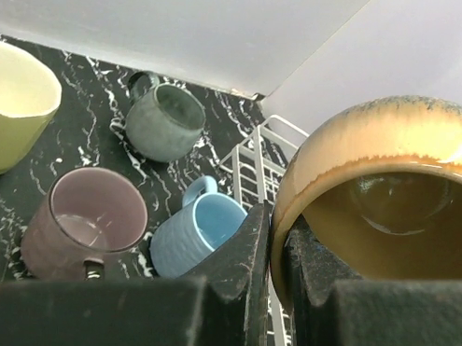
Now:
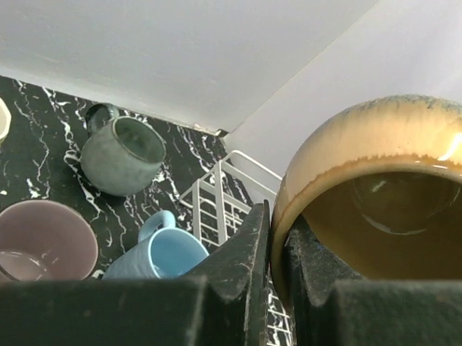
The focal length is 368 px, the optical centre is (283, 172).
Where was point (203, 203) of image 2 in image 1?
[242, 168]
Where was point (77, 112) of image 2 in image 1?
[120, 80]
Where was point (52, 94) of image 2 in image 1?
[96, 63]
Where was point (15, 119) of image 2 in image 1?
[64, 90]
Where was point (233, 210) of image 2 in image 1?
[272, 174]
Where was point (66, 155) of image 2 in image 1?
[112, 123]
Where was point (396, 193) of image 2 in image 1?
moved
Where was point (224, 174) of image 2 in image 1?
[262, 139]
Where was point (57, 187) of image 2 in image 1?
[106, 154]
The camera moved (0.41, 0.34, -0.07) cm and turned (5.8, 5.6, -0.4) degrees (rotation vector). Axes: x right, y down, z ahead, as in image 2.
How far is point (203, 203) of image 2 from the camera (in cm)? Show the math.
Same point in image 1: (242, 168)
Lens distortion: small
Without the rotation = (242, 168) rotated by (-5.8, -5.6, 0.4) degrees = (205, 205)
Shift in x = 205 - 203 = 2 px, too small to triangulate
Depth by eye ≈ 65.7 cm
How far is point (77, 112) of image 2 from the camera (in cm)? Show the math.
Same point in image 1: (120, 80)
Lens distortion: small
Without the rotation = (120, 80) rotated by (-5.8, -5.6, 0.4) degrees = (79, 114)
Shift in x = 79 - 77 = 2 px, too small to triangulate
Depth by eye ≈ 55.6 cm
